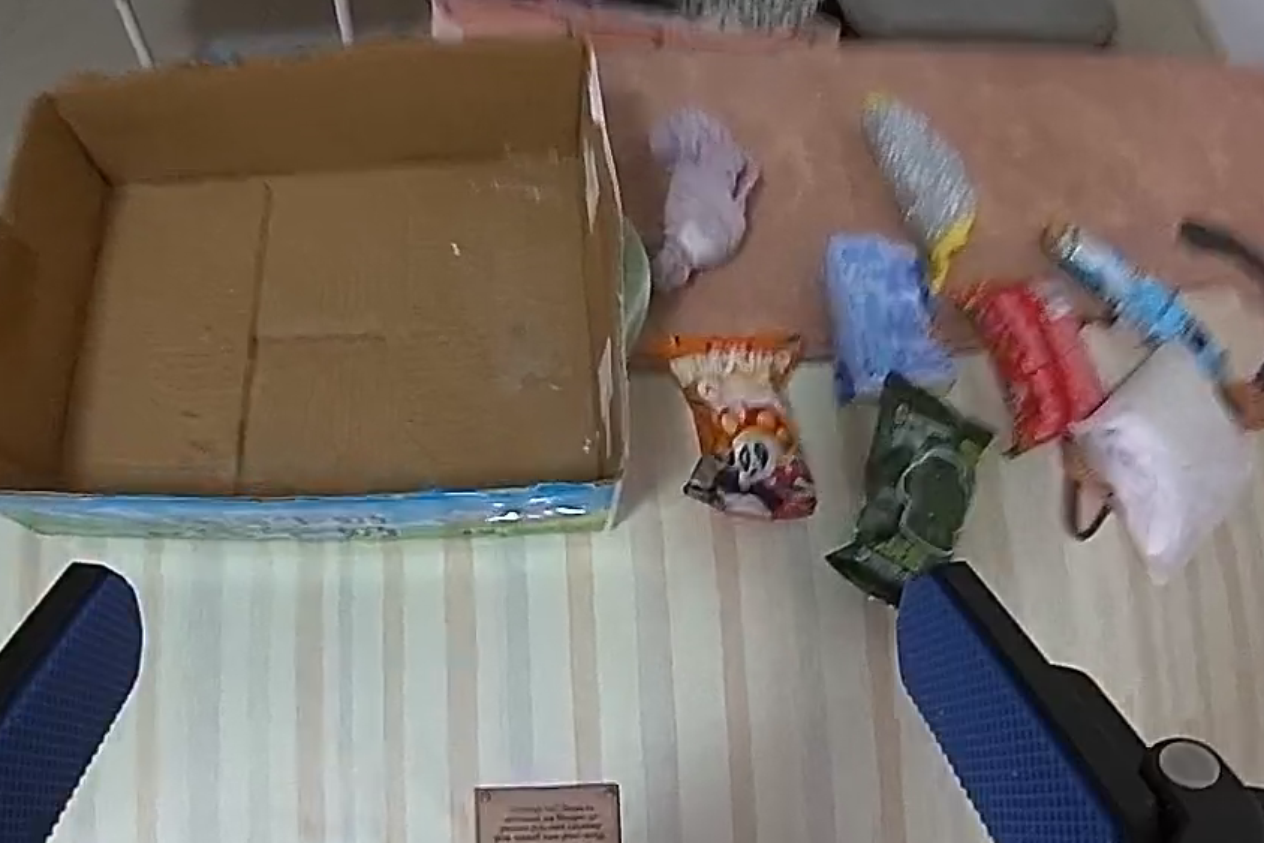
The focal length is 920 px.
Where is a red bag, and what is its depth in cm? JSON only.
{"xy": [1037, 361], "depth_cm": 48.7}
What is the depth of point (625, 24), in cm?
114.6
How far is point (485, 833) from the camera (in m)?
0.418
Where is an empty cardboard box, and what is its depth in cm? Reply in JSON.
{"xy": [303, 316], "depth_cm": 54.7}
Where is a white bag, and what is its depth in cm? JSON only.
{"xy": [1171, 458], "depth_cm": 43.0}
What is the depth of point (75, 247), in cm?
54.7
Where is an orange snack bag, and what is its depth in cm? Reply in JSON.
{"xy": [745, 428], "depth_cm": 47.7}
